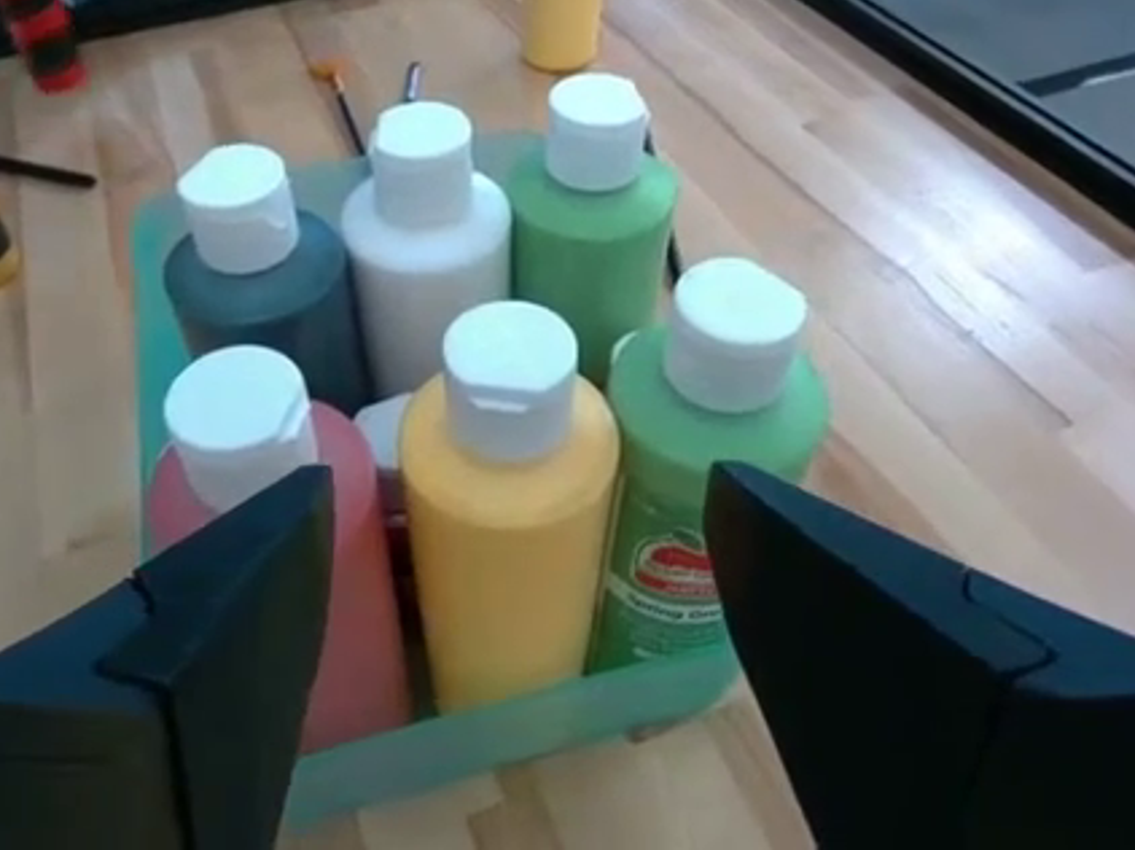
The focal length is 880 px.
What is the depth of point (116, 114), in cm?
54.9
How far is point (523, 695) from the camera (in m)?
0.227
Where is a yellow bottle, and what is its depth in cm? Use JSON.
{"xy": [506, 420], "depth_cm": 17.2}
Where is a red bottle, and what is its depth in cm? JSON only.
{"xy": [41, 25], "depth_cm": 48.8}
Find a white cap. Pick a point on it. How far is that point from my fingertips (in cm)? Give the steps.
Where the fingertips would meet: pixel (543, 508), depth: about 10.9 cm
White cap: pixel (238, 410), depth: about 16.5 cm
Ahead = object depth - fingertip depth = 16.5 - 10.9 = 5.6 cm
Right of the fingertips: about -5.2 cm
Down from the fingertips: about -0.9 cm
Total distance = sqrt(ahead^2 + right^2 + down^2) = sqrt(5.6^2 + (-5.2)^2 + (-0.9)^2) = 7.7 cm
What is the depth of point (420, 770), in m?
0.250
